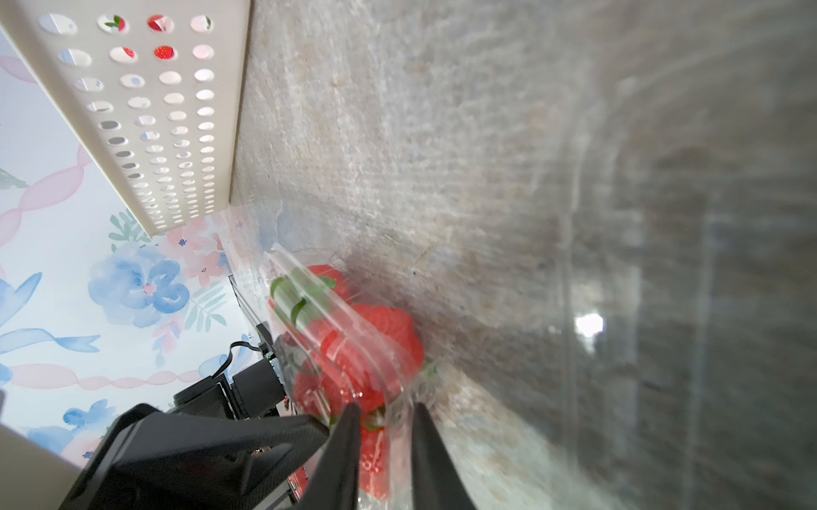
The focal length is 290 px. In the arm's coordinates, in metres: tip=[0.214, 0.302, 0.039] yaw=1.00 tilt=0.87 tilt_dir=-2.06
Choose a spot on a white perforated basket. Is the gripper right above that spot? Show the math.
White perforated basket: pixel (146, 101)
Where the gripper would land: (394, 416)
Gap right in the image ≈ -0.165 m
Gap up in the image ≈ 0.081 m
Image right, in the arm's axes = (cos(yaw), sin(yaw)) = (cos(1.00), sin(1.00)) = (0.540, 0.841)
Image up, in the arm's axes = (-sin(yaw), cos(yaw)) = (-0.841, 0.540)
Move = gap right × image right + gap up × image up = -0.165 × (0.540, 0.841) + 0.081 × (-0.841, 0.540) = (-0.157, -0.095) m
Goal = tip + move = (0.214, 0.302) + (-0.157, -0.095) = (0.057, 0.207) m
Distance to move = √((-0.157)² + (-0.095)²) = 0.184 m
Lined up (within 0.02 m)? 0.184 ≥ 0.02, so no
